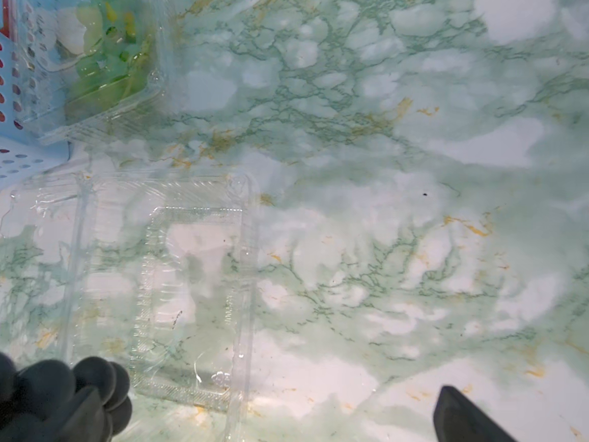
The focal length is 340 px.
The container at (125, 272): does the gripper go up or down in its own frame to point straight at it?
down

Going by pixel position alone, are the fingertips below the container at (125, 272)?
yes

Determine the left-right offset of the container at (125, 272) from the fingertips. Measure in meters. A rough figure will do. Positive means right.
-0.11

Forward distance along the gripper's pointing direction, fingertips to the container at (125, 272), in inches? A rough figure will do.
7

